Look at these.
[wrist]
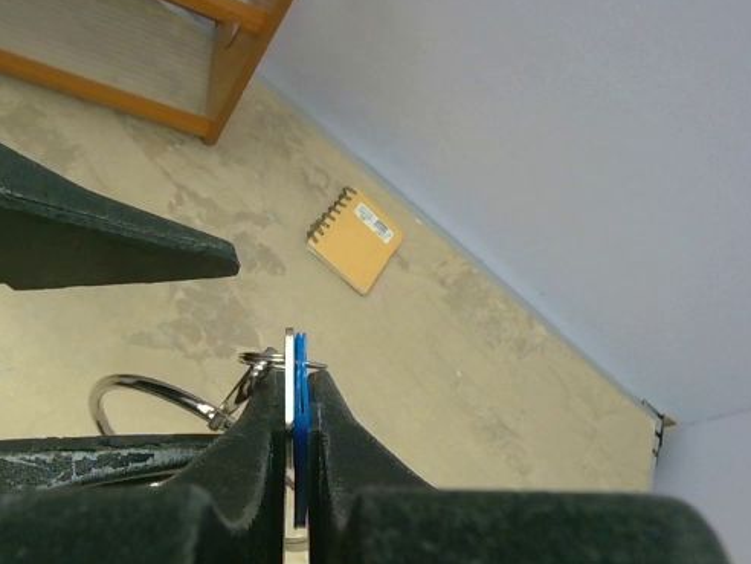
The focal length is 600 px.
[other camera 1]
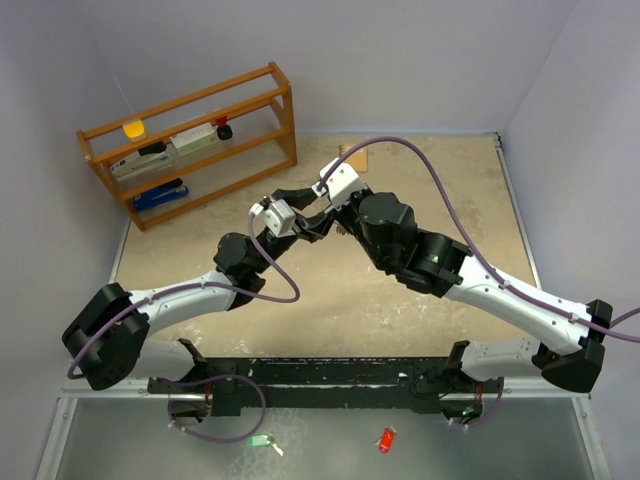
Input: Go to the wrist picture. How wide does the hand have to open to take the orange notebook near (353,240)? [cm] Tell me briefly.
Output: About 8.6 centimeters across.
